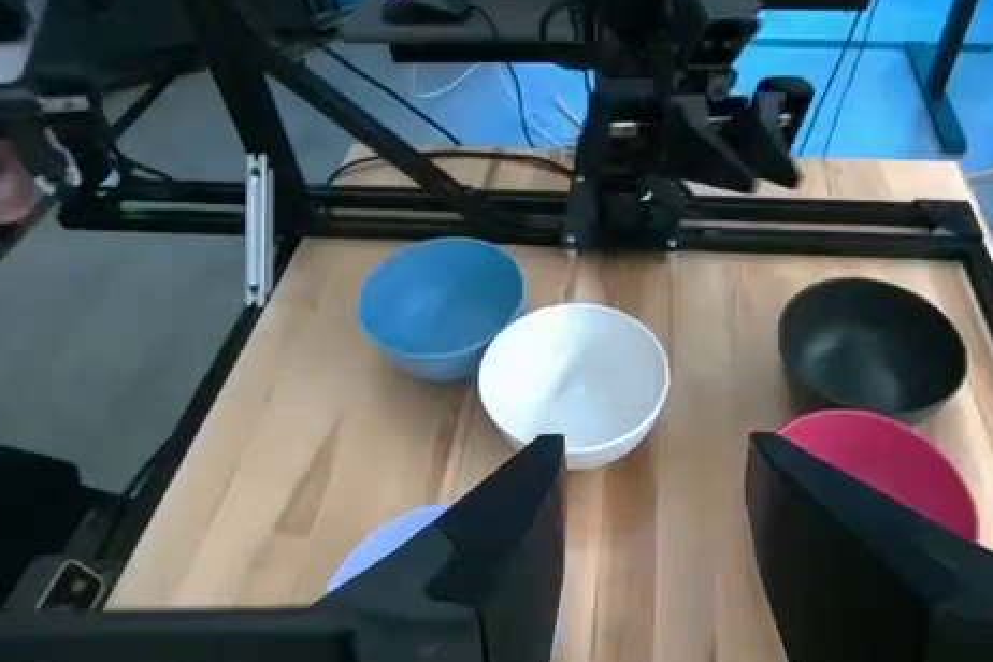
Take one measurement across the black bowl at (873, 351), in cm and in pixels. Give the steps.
Real size: about 14.9 cm
Edge pixels: (779, 337), (965, 360)
Size in pixels = sqrt((965 - 779)^2 + (360 - 337)^2) = 187 px
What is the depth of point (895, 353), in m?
0.615
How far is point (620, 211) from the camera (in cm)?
73.1
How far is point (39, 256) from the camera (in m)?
2.123
